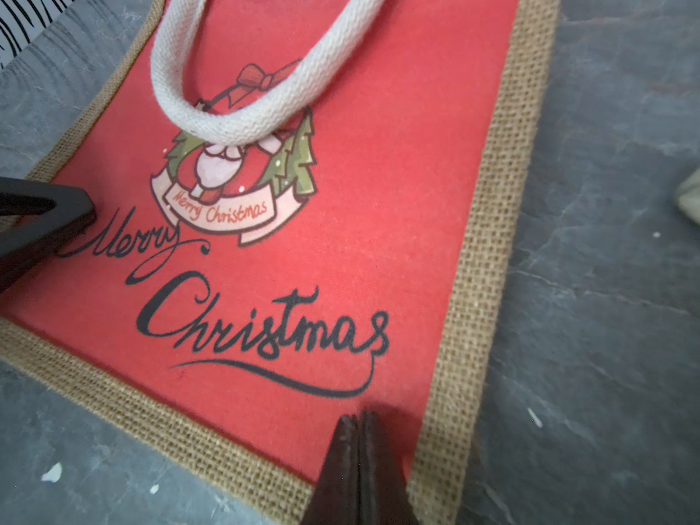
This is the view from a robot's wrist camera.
Question: Quick check: how far is the surface at x=374, y=400 from the surface at x=534, y=68? Reply in plain English.
Answer: I'd say 134 mm.

Question: Quick check: how far is the surface at x=435, y=143 from the surface at x=421, y=380? Reply in plain English.
Answer: I'd say 83 mm.

Question: Quick check: how far is the surface at x=265, y=173 from the surface at x=252, y=177? Reply in plain English.
Answer: I'd say 7 mm.

Question: What's the depth of the surface at x=265, y=173 in this frame? Reply in plain English.
Answer: The surface at x=265, y=173 sits about 140 mm away.

Question: Which lies at a shorter distance from the camera: the surface at x=252, y=177 or the surface at x=421, y=380? Reply in plain English.
Answer: Should be the surface at x=421, y=380.

Question: distance camera the surface at x=534, y=68
Reply in plain English.
Answer: Close to 114 mm.

